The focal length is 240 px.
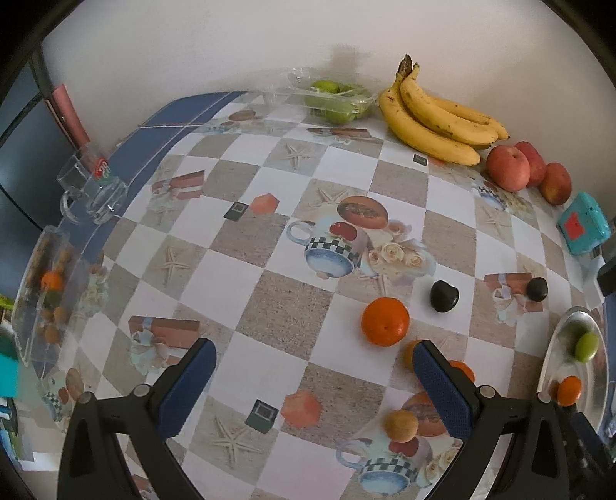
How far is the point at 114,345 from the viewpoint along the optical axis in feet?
0.589

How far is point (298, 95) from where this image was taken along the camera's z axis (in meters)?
0.275

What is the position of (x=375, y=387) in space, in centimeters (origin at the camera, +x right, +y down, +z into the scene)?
(5.0, 9.2, 16.5)

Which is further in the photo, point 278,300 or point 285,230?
point 285,230

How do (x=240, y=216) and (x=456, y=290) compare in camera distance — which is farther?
(x=240, y=216)

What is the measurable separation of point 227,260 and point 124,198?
24.6 cm

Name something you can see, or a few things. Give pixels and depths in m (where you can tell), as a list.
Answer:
- dark plum (444,296): 0.175 m
- glass dish (42,300)
- small brown fruit (401,424): 0.135 m
- teal box (583,225)
- glass cup (92,189)

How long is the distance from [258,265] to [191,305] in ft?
0.246

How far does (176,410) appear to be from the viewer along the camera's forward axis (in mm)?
64

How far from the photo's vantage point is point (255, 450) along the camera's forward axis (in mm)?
144

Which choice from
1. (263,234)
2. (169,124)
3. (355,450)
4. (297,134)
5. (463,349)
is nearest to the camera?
(355,450)

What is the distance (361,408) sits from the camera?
158mm

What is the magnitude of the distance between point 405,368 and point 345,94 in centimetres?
35.8

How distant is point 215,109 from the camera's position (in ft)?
1.212

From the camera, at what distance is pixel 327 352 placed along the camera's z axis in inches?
7.07

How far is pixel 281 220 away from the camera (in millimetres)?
235

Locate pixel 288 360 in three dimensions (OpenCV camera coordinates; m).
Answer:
(-0.018, 0.071, 0.178)

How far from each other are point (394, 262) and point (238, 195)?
7.22 inches
